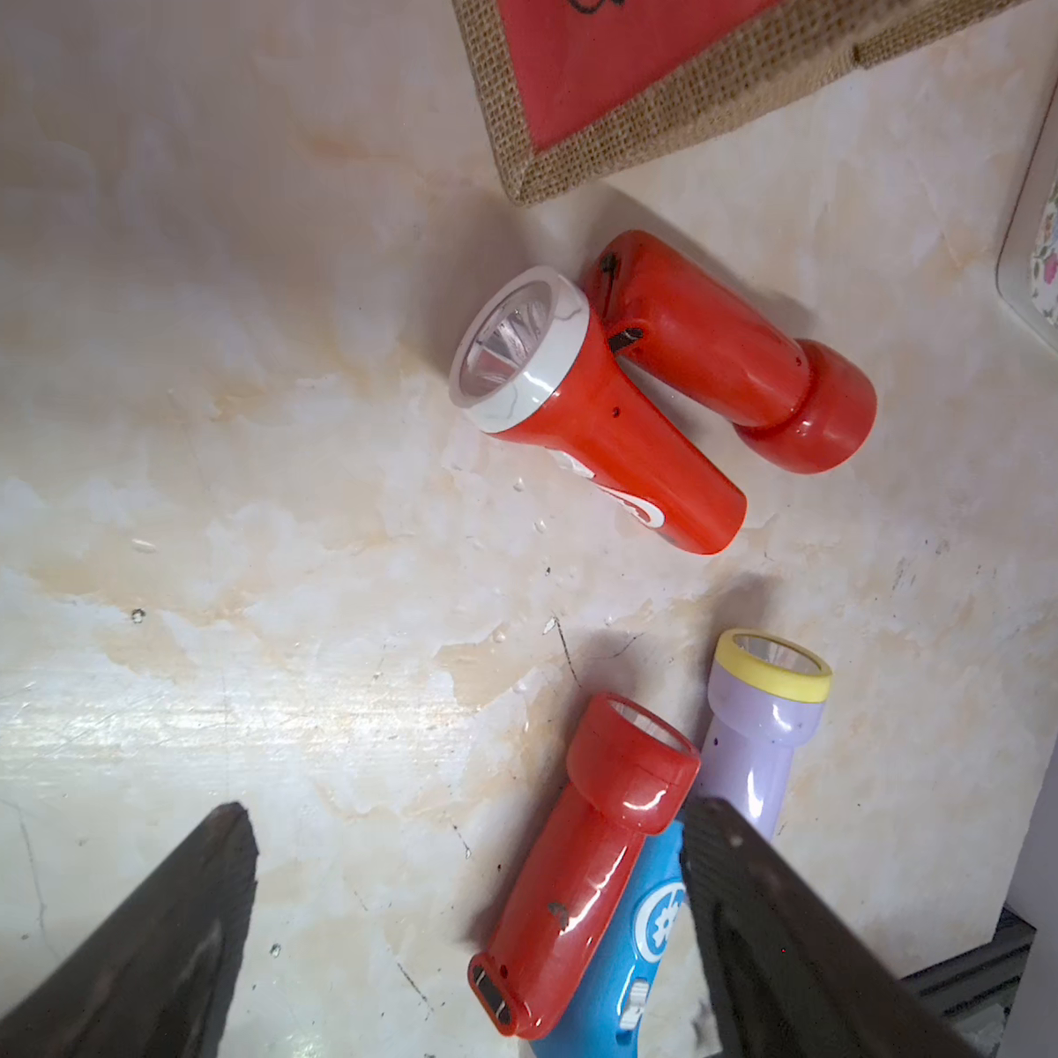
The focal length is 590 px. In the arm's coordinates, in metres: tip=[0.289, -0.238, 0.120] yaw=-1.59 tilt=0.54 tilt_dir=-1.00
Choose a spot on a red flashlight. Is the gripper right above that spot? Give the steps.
Red flashlight: pixel (629, 755)
Spot straight below the gripper: (313, 620)
Error right in the image ≈ 0.103 m
Error up in the image ≈ -0.054 m
Image right, in the arm's axes = (cos(yaw), sin(yaw)) = (cos(-1.59), sin(-1.59)) = (-0.019, -1.000)
Image up, in the arm's axes = (-sin(yaw), cos(yaw)) = (1.000, -0.019)
Move = error right · image right + error up · image up = 0.103 · (-0.019, -1.000) + (-0.054) · (1.000, -0.019) = (-0.056, -0.102) m
Target = tip + move = (0.289, -0.238) + (-0.056, -0.102) = (0.233, -0.340) m
Length of the move = √((-0.056)² + (-0.102)²) = 0.116 m
Lined up (within 0.02 m)? 0.116 ≥ 0.02, so no
